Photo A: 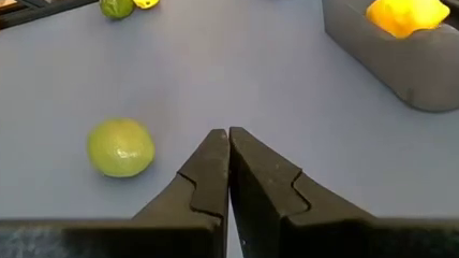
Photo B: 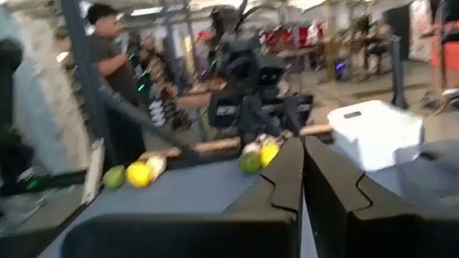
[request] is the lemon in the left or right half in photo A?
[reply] right
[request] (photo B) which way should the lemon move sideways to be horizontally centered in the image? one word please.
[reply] right
